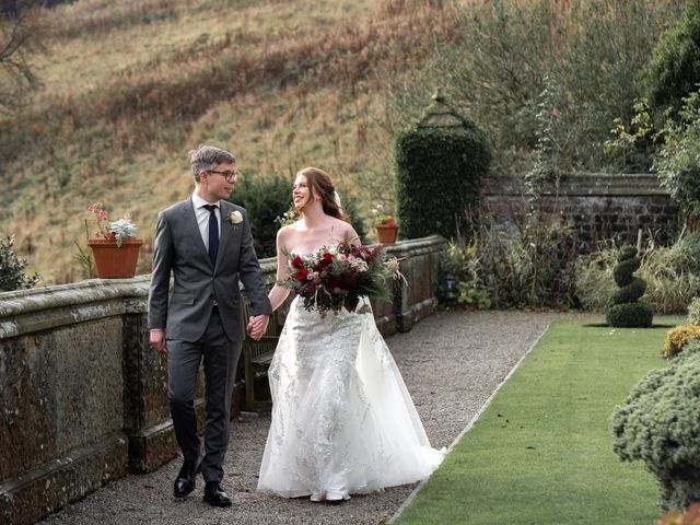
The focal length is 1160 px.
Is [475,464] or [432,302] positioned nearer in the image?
[475,464]

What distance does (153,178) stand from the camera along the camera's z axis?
40688 millimetres

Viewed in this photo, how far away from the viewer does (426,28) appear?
4016cm

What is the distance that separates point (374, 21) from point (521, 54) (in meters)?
22.5

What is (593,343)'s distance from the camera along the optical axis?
1419cm

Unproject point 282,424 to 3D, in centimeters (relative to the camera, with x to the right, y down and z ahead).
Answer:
(-39, 94, 671)

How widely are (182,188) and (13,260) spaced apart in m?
28.5

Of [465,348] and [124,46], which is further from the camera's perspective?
[124,46]

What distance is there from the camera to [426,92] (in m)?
25.3

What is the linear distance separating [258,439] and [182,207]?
2.74 metres

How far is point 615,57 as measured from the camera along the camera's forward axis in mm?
24047

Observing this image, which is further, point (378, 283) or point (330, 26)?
point (330, 26)

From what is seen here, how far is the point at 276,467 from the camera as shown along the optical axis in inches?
261

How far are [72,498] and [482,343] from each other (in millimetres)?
8675

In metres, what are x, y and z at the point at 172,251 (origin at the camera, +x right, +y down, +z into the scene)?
(-0.97, -0.06, 6.30)

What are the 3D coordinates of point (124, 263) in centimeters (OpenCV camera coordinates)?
(-157, 0, 806)

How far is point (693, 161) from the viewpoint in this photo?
18109mm

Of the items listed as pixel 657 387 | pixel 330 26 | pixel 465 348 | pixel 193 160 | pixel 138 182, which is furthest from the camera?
pixel 330 26

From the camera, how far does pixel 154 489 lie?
6.80 m

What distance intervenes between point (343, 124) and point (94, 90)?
13.5 m

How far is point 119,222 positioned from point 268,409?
2177 mm

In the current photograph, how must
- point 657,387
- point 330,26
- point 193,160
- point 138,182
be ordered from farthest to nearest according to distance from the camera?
point 330,26, point 138,182, point 193,160, point 657,387

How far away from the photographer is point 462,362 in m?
12.8
